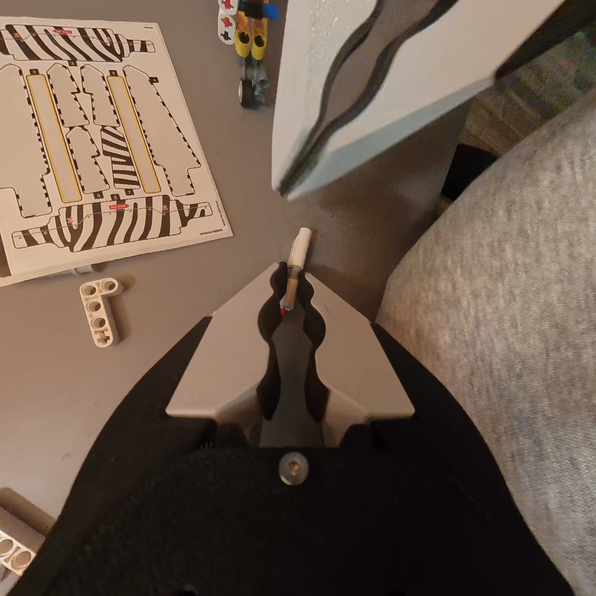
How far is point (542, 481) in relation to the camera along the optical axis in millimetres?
82

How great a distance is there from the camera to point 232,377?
73mm

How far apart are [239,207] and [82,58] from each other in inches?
4.58

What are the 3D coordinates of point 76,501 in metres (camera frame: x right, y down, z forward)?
(-0.043, 0.039, 0.049)

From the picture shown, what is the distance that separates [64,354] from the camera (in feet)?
0.382

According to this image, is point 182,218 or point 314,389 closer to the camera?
point 314,389

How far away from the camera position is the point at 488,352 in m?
0.099

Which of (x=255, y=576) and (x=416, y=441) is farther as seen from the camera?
(x=416, y=441)

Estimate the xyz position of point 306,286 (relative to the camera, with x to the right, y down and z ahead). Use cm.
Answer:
(0.4, -0.6, 12.3)

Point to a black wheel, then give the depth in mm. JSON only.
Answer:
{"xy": [246, 93], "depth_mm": 154}

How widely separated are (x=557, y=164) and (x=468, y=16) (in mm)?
75

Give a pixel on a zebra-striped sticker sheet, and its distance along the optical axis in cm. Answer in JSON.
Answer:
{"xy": [97, 145], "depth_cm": 13.4}

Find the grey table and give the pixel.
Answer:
(193, 322)

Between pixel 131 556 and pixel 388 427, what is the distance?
54 mm

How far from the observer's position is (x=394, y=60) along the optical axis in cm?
6.3

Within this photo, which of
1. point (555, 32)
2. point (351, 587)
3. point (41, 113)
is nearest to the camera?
point (351, 587)

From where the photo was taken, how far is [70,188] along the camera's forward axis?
0.413 feet

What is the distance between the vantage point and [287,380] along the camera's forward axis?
144 millimetres

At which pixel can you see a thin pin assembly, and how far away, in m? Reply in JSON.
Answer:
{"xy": [300, 248], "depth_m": 0.149}

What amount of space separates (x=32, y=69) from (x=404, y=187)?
0.765 ft

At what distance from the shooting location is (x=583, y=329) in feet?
0.267

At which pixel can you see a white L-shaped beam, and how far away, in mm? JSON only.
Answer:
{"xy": [98, 309], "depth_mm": 123}
